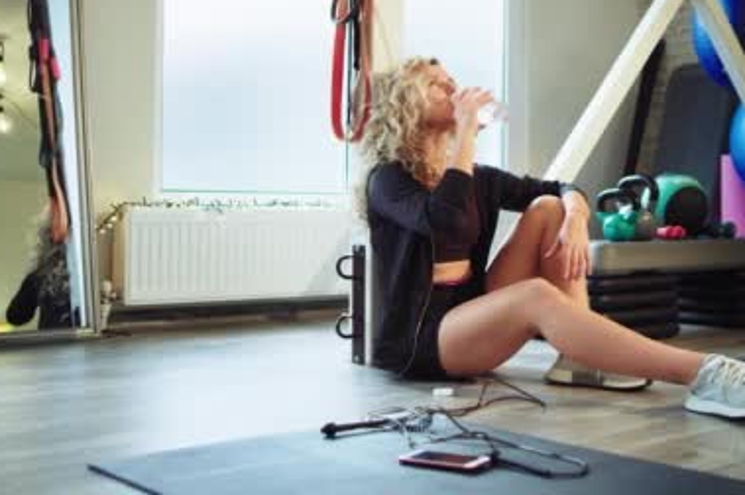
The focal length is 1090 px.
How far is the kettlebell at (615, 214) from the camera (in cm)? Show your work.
Endpoints: (616, 187), (616, 241)
Real span ≈ 23.7 cm
Apparent span = 241 − 187 = 54 px
Distance from the camera = focal length × real span / apparent span = 1090 × 23.7 / 54 = 478.4 cm
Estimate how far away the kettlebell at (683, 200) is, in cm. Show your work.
Endpoints: (689, 175), (689, 235)
Real span ≈ 28.4 cm
Apparent span = 235 − 175 = 60 px
Distance from the camera = focal length × real span / apparent span = 1090 × 28.4 / 60 = 515.9 cm
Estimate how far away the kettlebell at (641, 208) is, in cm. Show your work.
Endpoints: (633, 174), (651, 239)
Real span ≈ 30.2 cm
Apparent span = √((651 − 633)² + (239 − 174)²) = 67 px
Distance from the camera = focal length × real span / apparent span = 1090 × 30.2 / 67 = 491.3 cm
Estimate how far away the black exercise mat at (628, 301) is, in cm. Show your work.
Endpoints: (590, 303), (677, 297)
Real span ≈ 36.8 cm
Apparent span = √((677 − 590)² + (303 − 297)²) = 87 px
Distance from the camera = focal length × real span / apparent span = 1090 × 36.8 / 87 = 461.1 cm
